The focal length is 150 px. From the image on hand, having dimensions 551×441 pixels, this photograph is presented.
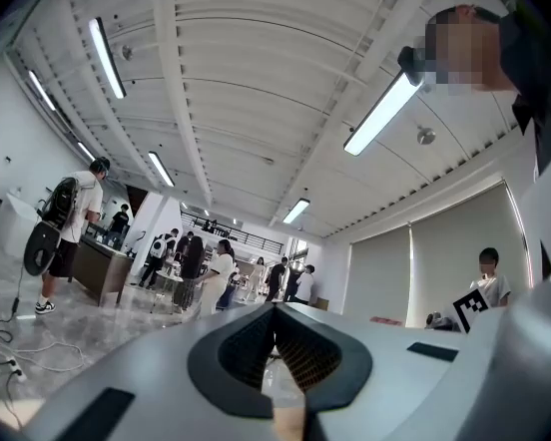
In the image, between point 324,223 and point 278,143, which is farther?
point 324,223

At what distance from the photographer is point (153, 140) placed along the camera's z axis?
93.14 inches

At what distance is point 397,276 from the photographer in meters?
2.211

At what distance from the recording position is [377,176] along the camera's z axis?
6.902 feet

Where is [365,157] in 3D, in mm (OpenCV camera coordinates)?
(1268, -906, 1889)

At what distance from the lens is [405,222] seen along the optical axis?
2369 mm

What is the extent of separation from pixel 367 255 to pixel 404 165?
215.2 cm

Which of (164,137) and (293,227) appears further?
(293,227)

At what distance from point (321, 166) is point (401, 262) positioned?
225.1 centimetres

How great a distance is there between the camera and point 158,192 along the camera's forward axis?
13.033 ft

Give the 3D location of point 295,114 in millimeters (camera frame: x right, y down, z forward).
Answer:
(249, -1289, 1632)

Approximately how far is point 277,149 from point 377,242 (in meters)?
2.848

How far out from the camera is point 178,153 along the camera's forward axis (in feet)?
8.721

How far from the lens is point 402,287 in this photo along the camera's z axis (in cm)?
201.9

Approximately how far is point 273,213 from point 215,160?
2.090 metres

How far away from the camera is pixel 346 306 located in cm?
309.1

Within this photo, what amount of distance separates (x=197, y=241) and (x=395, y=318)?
13.171 feet

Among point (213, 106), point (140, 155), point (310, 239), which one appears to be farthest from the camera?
point (310, 239)

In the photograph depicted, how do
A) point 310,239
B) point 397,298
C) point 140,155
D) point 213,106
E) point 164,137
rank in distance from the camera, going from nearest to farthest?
point 213,106
point 397,298
point 164,137
point 140,155
point 310,239

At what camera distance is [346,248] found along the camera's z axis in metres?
3.853

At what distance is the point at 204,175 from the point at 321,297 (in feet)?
14.837

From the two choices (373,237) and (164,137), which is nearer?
(164,137)

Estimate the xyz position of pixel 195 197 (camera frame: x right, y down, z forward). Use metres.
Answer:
(-2.415, -0.731, 4.231)
